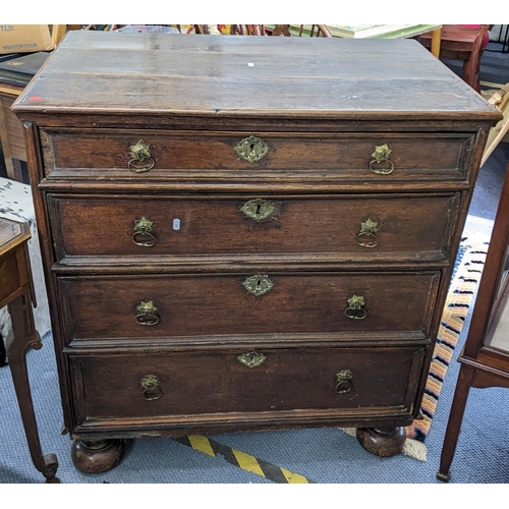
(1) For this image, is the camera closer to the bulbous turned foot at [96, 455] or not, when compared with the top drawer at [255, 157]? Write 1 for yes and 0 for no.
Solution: 0
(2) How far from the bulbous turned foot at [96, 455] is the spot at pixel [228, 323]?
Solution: 1.6 ft
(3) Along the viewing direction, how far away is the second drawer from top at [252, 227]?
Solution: 6.4 ft
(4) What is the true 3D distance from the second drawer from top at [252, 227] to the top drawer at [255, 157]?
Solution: 0.5 ft
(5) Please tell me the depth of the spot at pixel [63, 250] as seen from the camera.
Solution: 6.4 ft
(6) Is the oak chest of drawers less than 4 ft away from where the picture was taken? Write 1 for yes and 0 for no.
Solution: 0
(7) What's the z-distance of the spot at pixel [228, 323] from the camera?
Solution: 6.9 ft
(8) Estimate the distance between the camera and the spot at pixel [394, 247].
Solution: 6.6 ft
